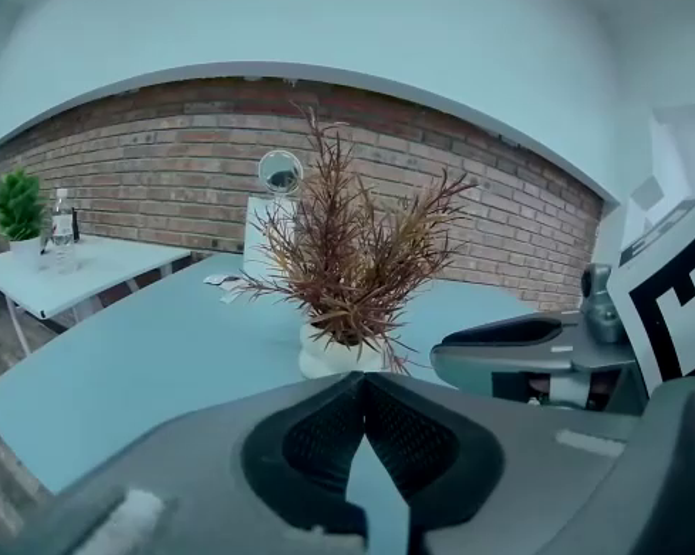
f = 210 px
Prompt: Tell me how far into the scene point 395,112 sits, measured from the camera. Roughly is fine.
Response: 652 mm

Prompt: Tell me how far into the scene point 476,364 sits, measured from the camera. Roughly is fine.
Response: 108 mm

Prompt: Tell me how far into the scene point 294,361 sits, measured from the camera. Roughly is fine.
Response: 282 mm

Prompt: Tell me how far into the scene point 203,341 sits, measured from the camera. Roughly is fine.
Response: 280 mm

